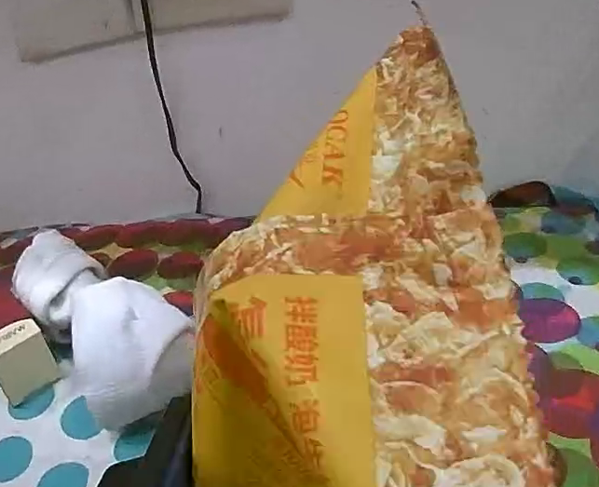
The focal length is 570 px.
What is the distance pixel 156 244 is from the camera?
0.325 m

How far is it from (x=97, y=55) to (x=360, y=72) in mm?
149

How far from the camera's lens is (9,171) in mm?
357

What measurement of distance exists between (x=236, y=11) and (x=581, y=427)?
0.246 m

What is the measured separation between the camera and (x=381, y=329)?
0.076m

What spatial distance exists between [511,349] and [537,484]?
0.019 meters

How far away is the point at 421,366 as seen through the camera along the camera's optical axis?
7.2 cm

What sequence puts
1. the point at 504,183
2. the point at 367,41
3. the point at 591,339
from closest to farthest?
the point at 591,339
the point at 367,41
the point at 504,183

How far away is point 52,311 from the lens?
0.769ft

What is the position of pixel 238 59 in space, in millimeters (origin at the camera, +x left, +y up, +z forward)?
(32, 98, 294)

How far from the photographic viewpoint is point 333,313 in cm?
7.9

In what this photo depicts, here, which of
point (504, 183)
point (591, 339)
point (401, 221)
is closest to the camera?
point (401, 221)

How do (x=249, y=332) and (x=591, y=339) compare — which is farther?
(x=591, y=339)

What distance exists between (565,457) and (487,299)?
0.410 feet

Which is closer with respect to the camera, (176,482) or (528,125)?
(176,482)

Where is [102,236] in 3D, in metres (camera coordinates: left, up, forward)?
(0.123, 0.005, 0.343)

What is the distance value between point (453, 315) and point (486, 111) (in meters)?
0.238

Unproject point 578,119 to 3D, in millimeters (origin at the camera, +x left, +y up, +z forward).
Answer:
(-149, 68, 278)

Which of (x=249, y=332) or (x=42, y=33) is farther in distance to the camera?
(x=42, y=33)

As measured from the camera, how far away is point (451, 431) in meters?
0.066

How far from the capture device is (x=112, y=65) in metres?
0.305

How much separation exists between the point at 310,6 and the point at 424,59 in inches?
7.40

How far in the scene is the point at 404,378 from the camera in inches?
2.80
